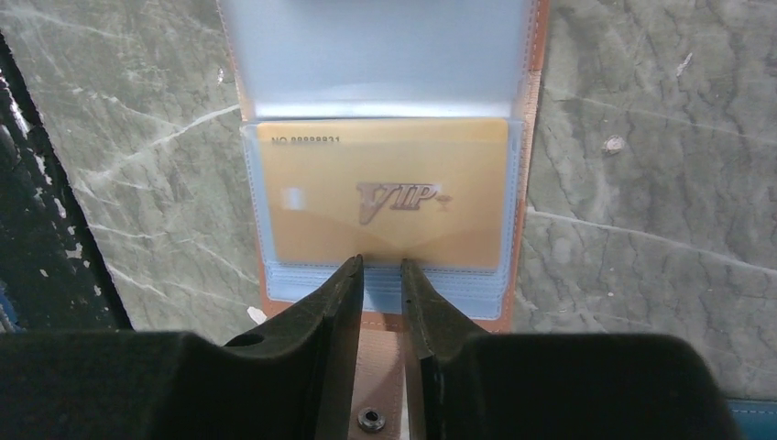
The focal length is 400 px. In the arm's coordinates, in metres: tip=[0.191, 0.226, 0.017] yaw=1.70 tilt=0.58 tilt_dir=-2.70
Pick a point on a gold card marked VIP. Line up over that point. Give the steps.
Gold card marked VIP: at (385, 198)
Where the gripper would land: (383, 262)
Offset right in the image ~ 0.001 m
Offset up in the image ~ 0.026 m
Image right, in the arm's axes = (cos(yaw), sin(yaw)) = (cos(1.70), sin(1.70)) = (-0.129, 0.992)
Image up, in the arm's axes = (-sin(yaw), cos(yaw)) = (-0.992, -0.129)
Move = offset right * image right + offset up * image up = 0.001 * (-0.129, 0.992) + 0.026 * (-0.992, -0.129) = (-0.026, -0.002) m
Target = tip + move = (0.191, 0.226) + (-0.026, -0.002) = (0.165, 0.224) m
Length of the move = sqrt((-0.026)**2 + (-0.002)**2) = 0.026 m
Lined up before moving (within 0.02 m)? 0.026 >= 0.02, so no
